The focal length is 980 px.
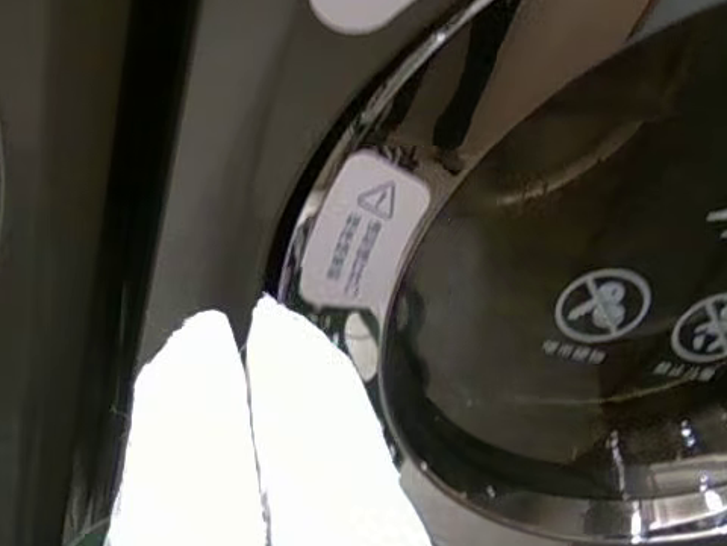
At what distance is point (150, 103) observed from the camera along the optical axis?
0.545 meters

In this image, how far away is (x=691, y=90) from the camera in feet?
1.713

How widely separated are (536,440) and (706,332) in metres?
0.131

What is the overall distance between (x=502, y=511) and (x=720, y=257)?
0.779ft

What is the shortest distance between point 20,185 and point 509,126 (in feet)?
0.853

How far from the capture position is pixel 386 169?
52.1 cm

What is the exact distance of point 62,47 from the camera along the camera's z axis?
48.7 cm

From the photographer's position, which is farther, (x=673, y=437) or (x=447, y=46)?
(x=673, y=437)

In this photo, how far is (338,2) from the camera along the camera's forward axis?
46.2 centimetres

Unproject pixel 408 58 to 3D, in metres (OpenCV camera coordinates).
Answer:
(0.017, -0.099, 0.483)

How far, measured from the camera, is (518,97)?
50.6cm

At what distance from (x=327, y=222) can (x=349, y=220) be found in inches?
0.44

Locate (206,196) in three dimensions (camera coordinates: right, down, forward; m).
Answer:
(-0.087, -0.043, 0.540)

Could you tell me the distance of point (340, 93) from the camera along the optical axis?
49.3 centimetres

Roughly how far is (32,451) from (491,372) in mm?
329

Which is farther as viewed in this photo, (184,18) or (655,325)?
(655,325)

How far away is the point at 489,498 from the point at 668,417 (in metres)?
0.129

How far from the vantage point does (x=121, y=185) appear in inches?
22.78

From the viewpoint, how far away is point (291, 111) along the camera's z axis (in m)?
0.498

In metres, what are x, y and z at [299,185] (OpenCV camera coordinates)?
(-0.036, -0.046, 0.527)

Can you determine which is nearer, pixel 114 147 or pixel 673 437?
pixel 114 147
